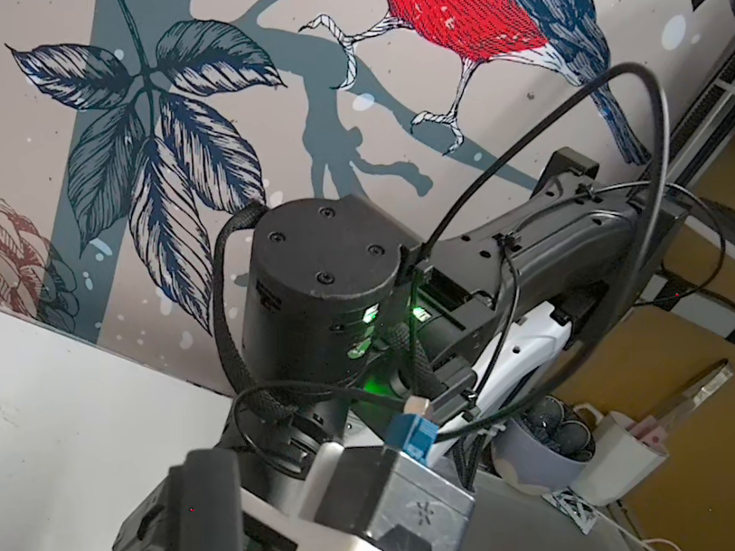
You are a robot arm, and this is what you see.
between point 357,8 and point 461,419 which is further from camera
point 357,8
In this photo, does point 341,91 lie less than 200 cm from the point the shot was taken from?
Yep
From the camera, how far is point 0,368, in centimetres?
57
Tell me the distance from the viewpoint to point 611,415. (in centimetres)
93
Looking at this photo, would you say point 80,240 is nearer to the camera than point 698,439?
Yep
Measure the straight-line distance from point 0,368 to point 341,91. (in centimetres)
45
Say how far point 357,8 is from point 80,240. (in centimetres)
38
